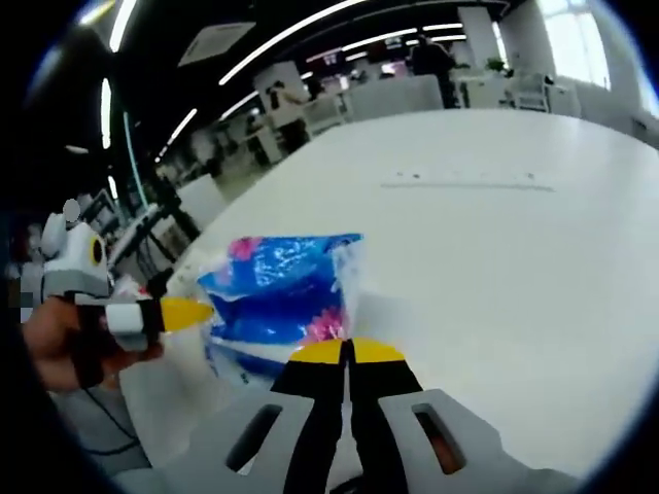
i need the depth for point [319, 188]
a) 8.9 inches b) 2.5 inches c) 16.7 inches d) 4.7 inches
c) 16.7 inches
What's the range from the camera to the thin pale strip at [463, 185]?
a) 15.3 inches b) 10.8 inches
b) 10.8 inches
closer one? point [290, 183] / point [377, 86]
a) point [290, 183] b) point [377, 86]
a) point [290, 183]
